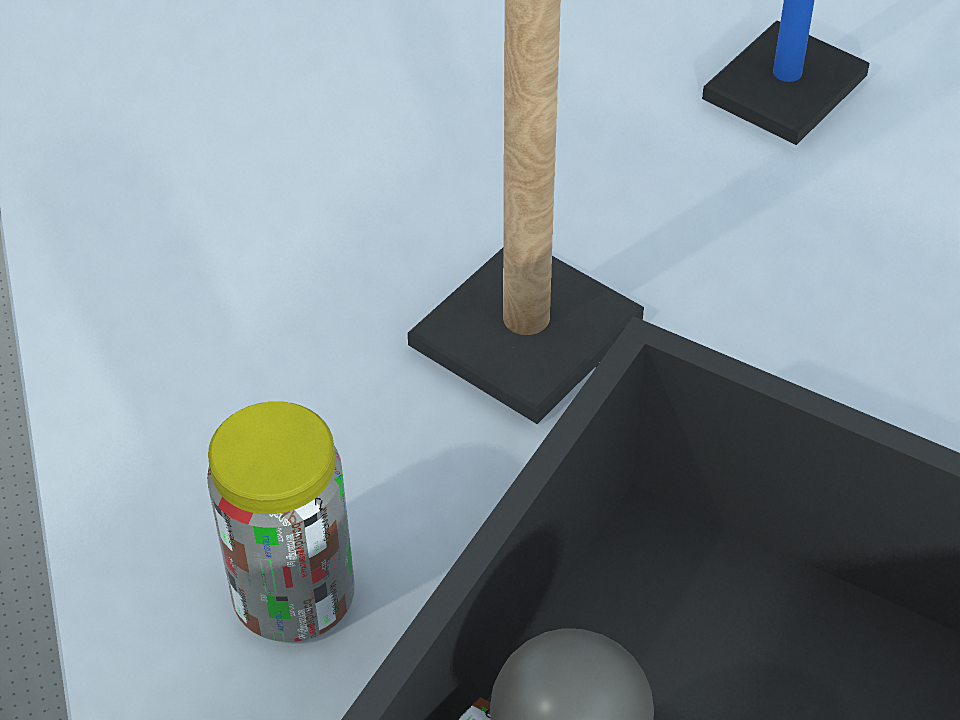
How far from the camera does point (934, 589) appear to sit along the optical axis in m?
0.888

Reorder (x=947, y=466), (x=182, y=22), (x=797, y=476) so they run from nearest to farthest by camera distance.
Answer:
(x=947, y=466) < (x=797, y=476) < (x=182, y=22)

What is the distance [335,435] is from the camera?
3.261 feet

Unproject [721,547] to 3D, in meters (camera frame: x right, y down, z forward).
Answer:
(0.130, 0.101, 0.938)

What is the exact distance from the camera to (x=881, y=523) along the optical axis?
0.875m

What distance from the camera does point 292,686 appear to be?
0.887 metres

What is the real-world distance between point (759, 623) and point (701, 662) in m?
0.040

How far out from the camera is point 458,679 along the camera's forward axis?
32.28 inches

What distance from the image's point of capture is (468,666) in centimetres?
82.6

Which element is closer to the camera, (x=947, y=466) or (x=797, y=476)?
(x=947, y=466)

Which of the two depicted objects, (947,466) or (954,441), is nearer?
(947,466)

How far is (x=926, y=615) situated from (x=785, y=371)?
18.0 cm

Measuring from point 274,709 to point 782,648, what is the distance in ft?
0.857

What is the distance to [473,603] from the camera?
0.794m

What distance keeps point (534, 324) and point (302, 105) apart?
0.271 m

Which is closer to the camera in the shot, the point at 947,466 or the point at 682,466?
the point at 947,466

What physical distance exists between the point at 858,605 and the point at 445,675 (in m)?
0.243

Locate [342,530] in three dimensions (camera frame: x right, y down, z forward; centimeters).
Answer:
(-6.8, 8.4, 86.2)

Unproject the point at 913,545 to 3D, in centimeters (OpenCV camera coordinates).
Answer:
(21.7, 9.3, 87.3)

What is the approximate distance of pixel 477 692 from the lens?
857 mm

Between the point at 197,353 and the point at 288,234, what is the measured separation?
110mm

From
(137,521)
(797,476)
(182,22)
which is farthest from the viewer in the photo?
(182,22)

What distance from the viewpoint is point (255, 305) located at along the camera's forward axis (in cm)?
106.1
